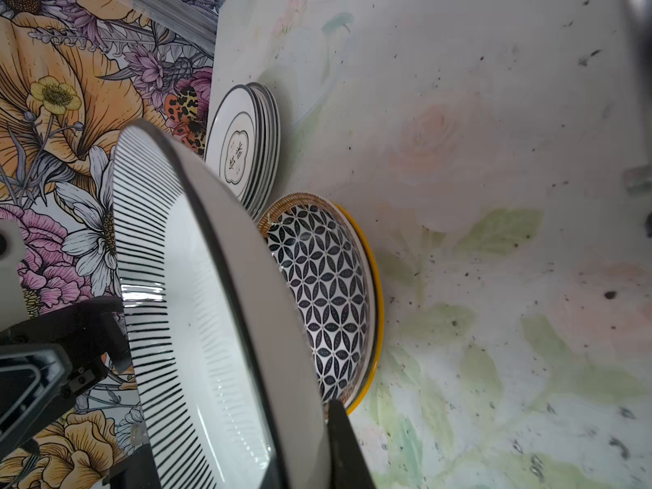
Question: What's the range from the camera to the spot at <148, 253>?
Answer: 0.170 m

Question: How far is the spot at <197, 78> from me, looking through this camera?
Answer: 0.656 m

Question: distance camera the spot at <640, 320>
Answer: 0.136 m

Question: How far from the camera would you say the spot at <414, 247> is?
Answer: 0.224 m

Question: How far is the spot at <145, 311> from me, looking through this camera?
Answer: 0.183 m

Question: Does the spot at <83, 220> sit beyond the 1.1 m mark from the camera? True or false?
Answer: false

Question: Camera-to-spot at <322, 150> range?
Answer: 0.317 m

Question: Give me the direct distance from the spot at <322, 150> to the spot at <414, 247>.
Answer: 0.157 m

